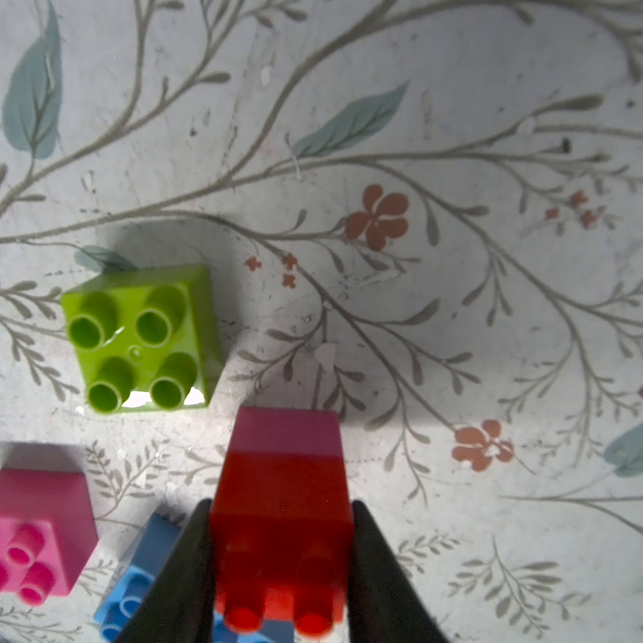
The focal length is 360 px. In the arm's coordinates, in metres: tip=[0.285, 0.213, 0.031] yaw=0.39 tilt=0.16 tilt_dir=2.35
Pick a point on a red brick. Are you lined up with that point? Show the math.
Red brick: at (281, 530)
Where the gripper would land: (288, 519)
Gap right in the picture ~ -0.001 m
Gap up in the picture ~ 0.011 m (measured parallel to the ground, though from here the point appears below the landing spot)
Picture right, in the arm's axes = (cos(yaw), sin(yaw)) = (cos(0.39), sin(0.39)) = (0.925, 0.380)
Picture up, in the arm's axes = (-sin(yaw), cos(yaw)) = (-0.380, 0.925)
Move = gap right * picture right + gap up * picture up = -0.001 * (0.925, 0.380) + 0.011 * (-0.380, 0.925) = (-0.005, 0.010) m
New position = tip + move = (0.285, 0.213) + (-0.005, 0.010) = (0.280, 0.223) m
Length of the move = sqrt((-0.005)**2 + 0.010**2) = 0.011 m
Lined up (within 0.02 m)? 0.011 < 0.02, so yes
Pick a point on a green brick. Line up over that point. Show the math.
Green brick: at (141, 341)
Where the gripper would land: (288, 519)
Gap right in the picture ~ -0.034 m
Gap up in the picture ~ 0.045 m
Picture right, in the arm's axes = (cos(yaw), sin(yaw)) = (cos(0.39), sin(0.39)) = (0.925, 0.380)
Picture up, in the arm's axes = (-sin(yaw), cos(yaw)) = (-0.380, 0.925)
Move = gap right * picture right + gap up * picture up = -0.034 * (0.925, 0.380) + 0.045 * (-0.380, 0.925) = (-0.049, 0.029) m
New position = tip + move = (0.285, 0.213) + (-0.049, 0.029) = (0.236, 0.242) m
Length of the move = sqrt((-0.049)**2 + 0.029**2) = 0.057 m
Lined up already (within 0.02 m)? 0.057 >= 0.02, so no
